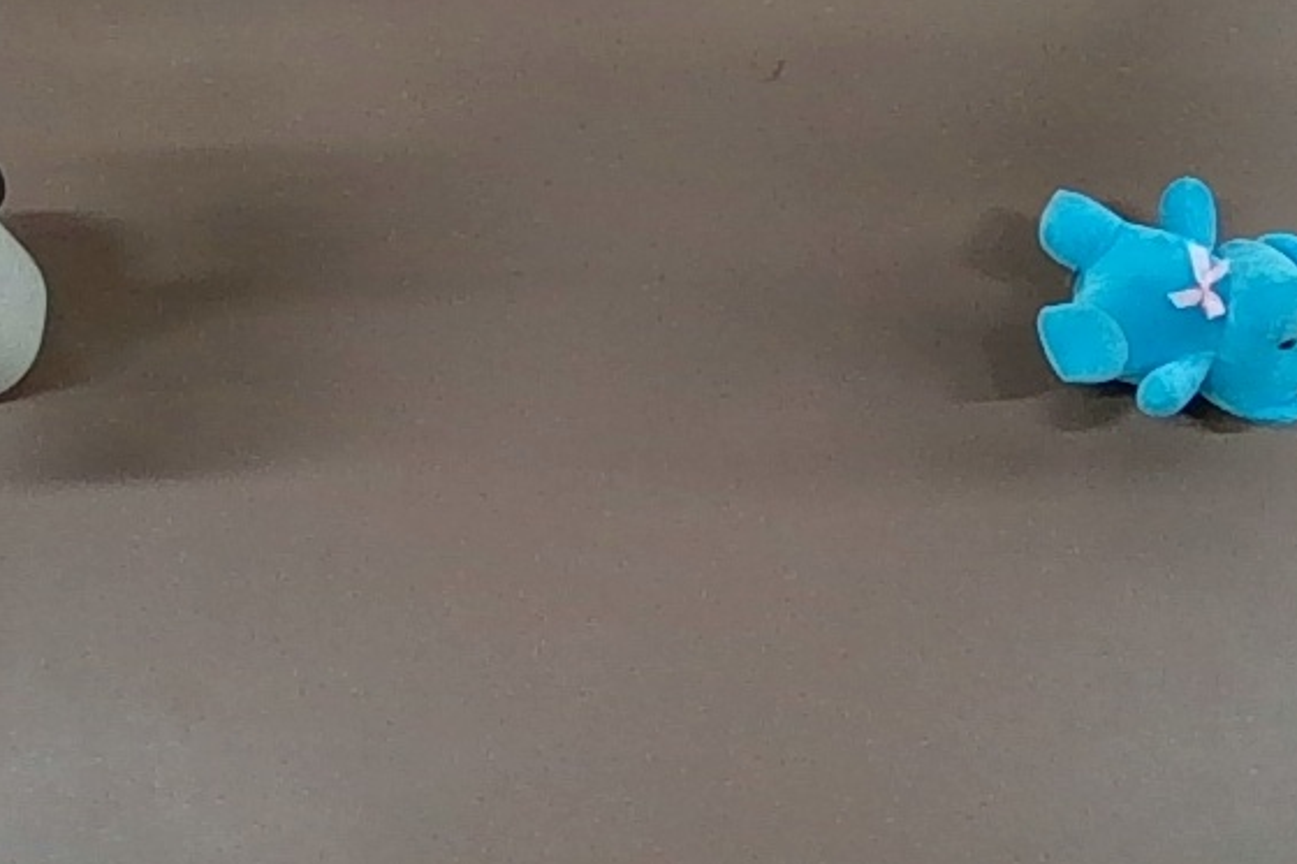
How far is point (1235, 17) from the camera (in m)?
1.206
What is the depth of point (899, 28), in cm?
120.6
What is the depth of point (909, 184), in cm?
116.2
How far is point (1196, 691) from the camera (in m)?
1.025
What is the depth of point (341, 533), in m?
1.077
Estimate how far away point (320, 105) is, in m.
1.195
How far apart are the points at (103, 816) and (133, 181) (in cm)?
46.2
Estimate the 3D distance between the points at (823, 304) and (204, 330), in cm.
45.8
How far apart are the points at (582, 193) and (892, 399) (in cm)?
27.8
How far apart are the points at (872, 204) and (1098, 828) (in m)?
0.458
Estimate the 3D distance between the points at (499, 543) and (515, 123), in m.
0.325
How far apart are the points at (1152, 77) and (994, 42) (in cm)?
12.2
